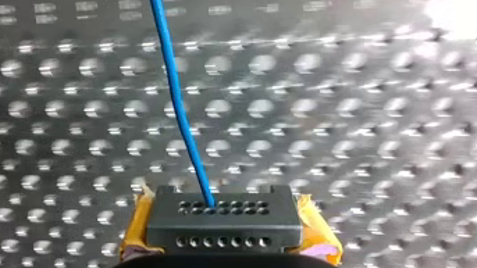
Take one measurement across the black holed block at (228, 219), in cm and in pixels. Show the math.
Physical size ~ 4.1 cm
Edges: (148, 219), (299, 219)
Apparent size = 299 - 148 = 151 px
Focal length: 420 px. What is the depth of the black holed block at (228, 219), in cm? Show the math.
Distance = focal length * physical size / apparent size = 420 * 4.1 / 151 = 11.4 cm
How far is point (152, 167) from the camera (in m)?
0.212
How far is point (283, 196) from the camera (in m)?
0.122
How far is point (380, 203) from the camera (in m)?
0.202
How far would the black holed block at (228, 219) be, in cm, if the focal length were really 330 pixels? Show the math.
Distance = focal length * physical size / apparent size = 330 * 4.1 / 151 = 9.0 cm
